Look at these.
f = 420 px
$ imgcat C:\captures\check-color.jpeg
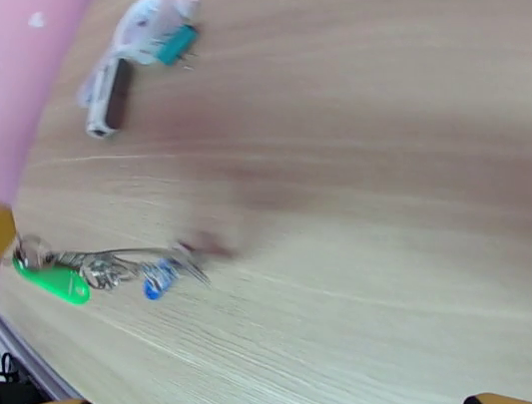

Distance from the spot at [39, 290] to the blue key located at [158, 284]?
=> 10.6 inches.
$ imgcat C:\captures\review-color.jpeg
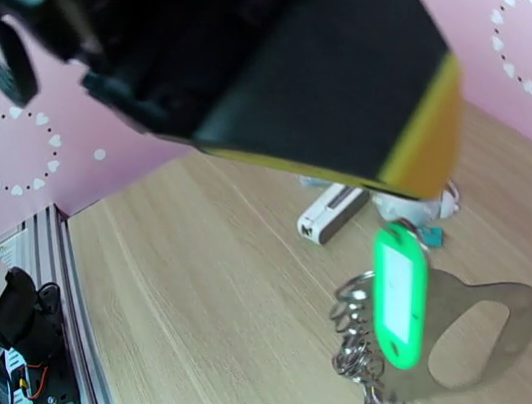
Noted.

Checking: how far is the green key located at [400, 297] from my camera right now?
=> 4.6 inches.
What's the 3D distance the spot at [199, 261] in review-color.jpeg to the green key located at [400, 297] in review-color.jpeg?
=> 17.5 inches.
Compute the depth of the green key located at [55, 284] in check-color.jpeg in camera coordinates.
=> 8.0 inches.
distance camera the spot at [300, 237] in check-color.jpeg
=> 11.7 inches.
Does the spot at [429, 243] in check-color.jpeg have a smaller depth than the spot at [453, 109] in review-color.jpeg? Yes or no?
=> No.
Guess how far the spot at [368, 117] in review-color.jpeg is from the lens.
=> 3.2 inches.
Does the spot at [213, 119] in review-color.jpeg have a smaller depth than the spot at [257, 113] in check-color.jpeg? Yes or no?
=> Yes.
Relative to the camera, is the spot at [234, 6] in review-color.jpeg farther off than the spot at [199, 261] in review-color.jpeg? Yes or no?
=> No.
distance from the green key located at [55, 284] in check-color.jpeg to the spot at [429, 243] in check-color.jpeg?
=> 8.6 inches.
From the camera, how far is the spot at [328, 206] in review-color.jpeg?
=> 20.5 inches.
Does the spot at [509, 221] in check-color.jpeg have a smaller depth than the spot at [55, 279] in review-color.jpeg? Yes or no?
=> Yes.
